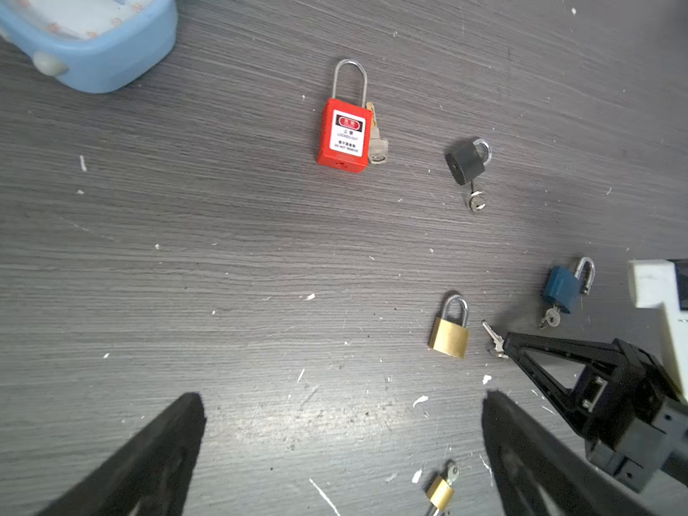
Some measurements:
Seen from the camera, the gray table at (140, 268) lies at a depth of twenty centimetres.
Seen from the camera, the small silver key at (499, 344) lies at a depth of thirty centimetres.
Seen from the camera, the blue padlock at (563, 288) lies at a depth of thirty-one centimetres.
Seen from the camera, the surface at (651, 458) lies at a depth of nineteen centimetres.
